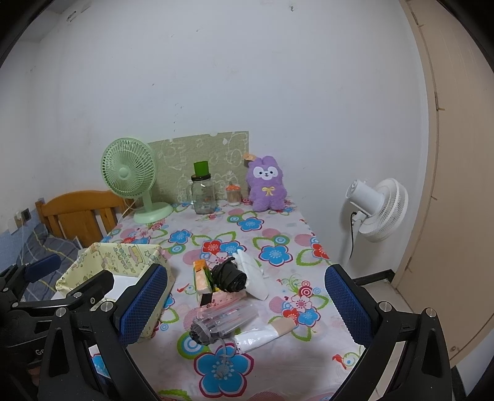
> For a robot that picked up the white fan located at (383, 205), which way would it carry it to reach the purple plush, left or right in the frame?
A: right
B: left
B
> From what you can see, is the purple plush too wide to fit between fingers opened to 5 cm?
A: Yes
B: No
A
> choose one, left or right: which side of the purple plush is the mint-green fan located at (127, 160) on in the picture?
A: left
B: right
A
